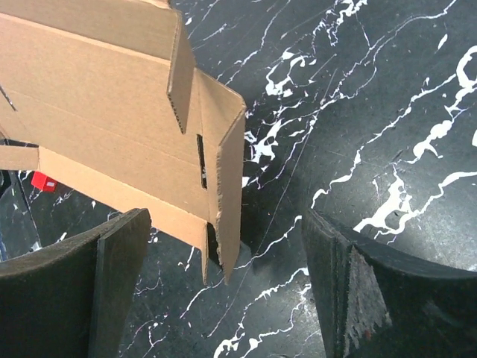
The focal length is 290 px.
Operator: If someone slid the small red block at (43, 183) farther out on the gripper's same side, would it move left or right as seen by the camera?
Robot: left
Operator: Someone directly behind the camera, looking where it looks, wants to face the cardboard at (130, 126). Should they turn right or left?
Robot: left
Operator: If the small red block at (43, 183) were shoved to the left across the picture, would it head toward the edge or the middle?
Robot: the edge
